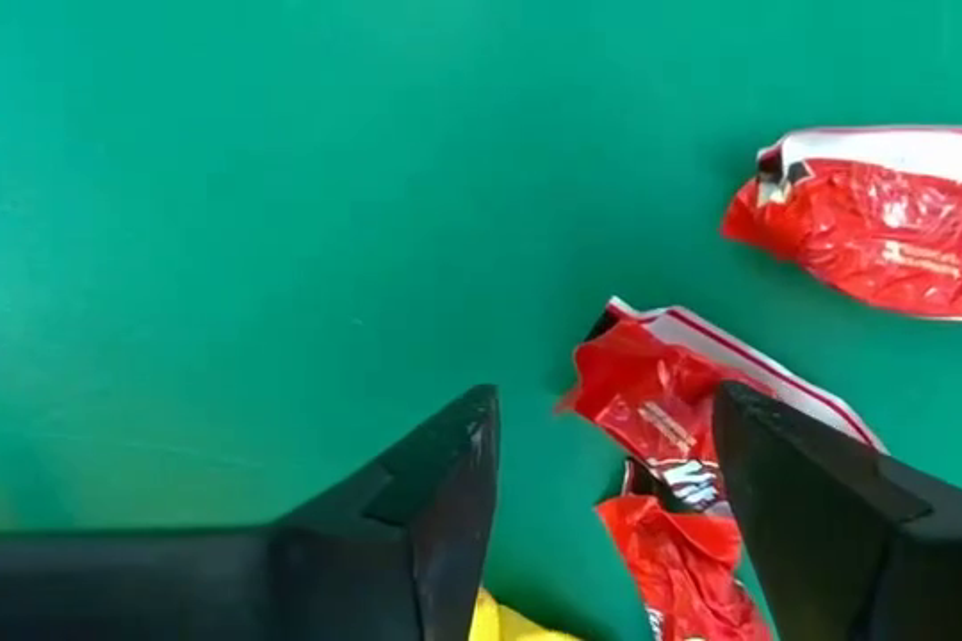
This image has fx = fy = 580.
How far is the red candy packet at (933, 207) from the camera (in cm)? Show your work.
Real size ≈ 3.6 cm
Endpoints: (914, 313), (948, 129)
Size in the image = √((948 - 914)² + (313 - 129)²) = 187 px
Distance = focal length · real size / size in the image = 580 · 3.6 / 187 = 11.2 cm
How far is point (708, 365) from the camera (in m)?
0.109
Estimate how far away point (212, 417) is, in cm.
12.3
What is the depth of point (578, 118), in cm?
11.5
